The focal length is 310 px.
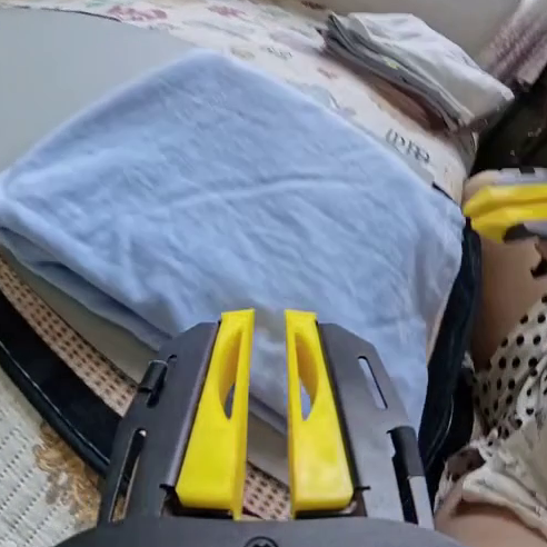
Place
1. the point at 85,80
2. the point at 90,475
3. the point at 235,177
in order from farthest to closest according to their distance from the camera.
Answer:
the point at 85,80, the point at 235,177, the point at 90,475

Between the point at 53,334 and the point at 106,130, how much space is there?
256 millimetres

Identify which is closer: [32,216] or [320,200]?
[32,216]

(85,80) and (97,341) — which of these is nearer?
(97,341)

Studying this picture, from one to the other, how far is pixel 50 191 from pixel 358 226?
1.222 feet

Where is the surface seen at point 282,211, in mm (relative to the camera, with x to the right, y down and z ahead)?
(12, -75, 374)

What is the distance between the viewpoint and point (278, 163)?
397mm

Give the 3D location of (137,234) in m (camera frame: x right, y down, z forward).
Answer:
(-0.141, -0.043, 0.307)

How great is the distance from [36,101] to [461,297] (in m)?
0.922

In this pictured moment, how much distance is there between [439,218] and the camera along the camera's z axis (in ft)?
1.460

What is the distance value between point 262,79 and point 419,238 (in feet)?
1.119

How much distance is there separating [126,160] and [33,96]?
42.9cm

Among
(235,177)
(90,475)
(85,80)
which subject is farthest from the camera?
(85,80)

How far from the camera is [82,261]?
278 millimetres

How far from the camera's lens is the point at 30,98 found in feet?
1.564

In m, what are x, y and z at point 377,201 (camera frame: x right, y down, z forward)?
(0.147, -0.103, 0.426)

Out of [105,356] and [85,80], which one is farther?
[85,80]

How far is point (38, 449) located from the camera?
22.8 centimetres

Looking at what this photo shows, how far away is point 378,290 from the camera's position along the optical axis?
0.375 m

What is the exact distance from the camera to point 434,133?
88.5 centimetres

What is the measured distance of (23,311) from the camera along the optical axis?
29.1cm

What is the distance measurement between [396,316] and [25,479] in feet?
1.520

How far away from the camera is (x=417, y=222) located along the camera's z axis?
0.435 m
